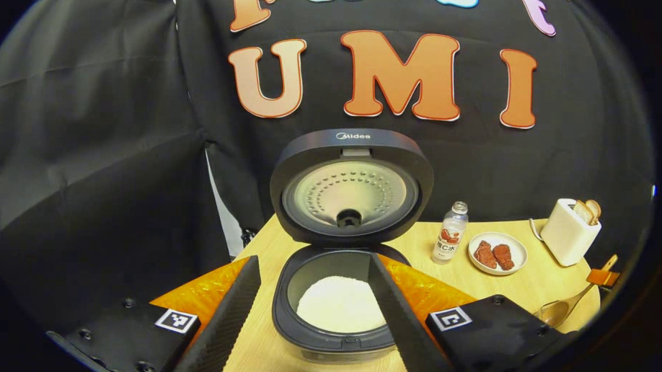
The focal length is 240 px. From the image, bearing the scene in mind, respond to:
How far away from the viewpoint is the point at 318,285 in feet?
1.413

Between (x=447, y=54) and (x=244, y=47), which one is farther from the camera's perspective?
(x=244, y=47)

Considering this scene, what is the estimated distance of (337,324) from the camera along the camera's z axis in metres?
0.341

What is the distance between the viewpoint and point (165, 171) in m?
0.700

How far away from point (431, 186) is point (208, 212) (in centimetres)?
104.1

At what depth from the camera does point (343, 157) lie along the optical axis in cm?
25.2

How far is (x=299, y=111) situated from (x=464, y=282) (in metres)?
0.776

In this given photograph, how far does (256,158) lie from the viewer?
93.8cm

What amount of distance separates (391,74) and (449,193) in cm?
47.3

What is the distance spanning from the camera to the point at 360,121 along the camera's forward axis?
2.267 feet

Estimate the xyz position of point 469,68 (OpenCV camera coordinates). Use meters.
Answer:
(0.420, -0.371, 0.502)

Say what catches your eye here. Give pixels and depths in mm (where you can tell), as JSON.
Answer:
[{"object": "wooden spoon", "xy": [561, 308]}, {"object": "rice cooker", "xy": [337, 308], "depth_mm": 381}, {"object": "small bottle", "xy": [450, 232], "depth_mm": 488}, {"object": "white toaster", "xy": [569, 231]}]

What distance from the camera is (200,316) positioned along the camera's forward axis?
2.78 inches

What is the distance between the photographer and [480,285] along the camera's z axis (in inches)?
17.21

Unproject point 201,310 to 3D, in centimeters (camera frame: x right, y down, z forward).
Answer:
(-5.4, 6.4, 7.6)

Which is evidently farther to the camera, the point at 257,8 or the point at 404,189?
the point at 257,8

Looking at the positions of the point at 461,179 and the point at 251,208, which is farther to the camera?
the point at 251,208

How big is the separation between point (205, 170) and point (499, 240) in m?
1.206
